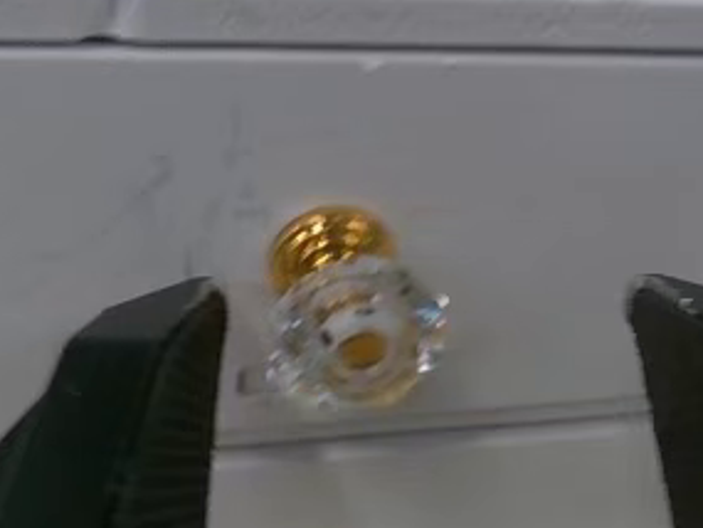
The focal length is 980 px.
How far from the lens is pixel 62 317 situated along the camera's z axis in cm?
10.7

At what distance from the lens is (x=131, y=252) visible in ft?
0.343

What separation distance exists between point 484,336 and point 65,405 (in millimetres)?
65

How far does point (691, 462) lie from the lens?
0.083 m

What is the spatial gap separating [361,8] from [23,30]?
3.3 centimetres

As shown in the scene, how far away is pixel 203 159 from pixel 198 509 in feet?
0.124

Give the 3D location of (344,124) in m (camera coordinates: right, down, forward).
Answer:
(-0.001, -0.015, 0.102)

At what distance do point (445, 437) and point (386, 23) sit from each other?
2.33 inches

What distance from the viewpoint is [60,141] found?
9.6 cm

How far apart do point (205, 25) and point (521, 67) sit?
3.4cm

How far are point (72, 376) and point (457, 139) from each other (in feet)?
0.171

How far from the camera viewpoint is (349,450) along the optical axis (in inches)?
5.03

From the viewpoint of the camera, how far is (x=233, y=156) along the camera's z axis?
3.98 inches

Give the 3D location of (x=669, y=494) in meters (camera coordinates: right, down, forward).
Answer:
(0.029, 0.021, 0.089)

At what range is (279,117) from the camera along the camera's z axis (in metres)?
0.100

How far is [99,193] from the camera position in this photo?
0.328ft

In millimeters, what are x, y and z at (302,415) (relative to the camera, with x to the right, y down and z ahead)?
(-6, 19, 122)

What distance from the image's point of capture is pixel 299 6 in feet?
0.315
